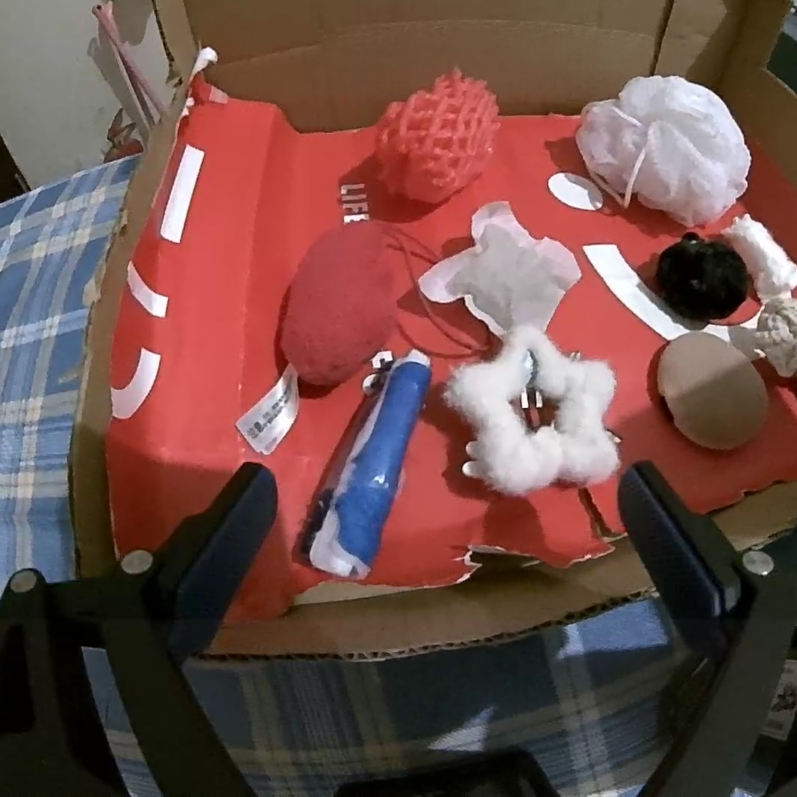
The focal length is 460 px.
The real-world distance between the black scrunchie at column 702, row 277 and the cardboard box at column 468, row 29 is approximately 18 centimetres.
Of the cardboard box and the blue roll, the more distant from the viewpoint is the cardboard box.
The estimated depth of the tan round sponge from the camera is 17 centimetres.
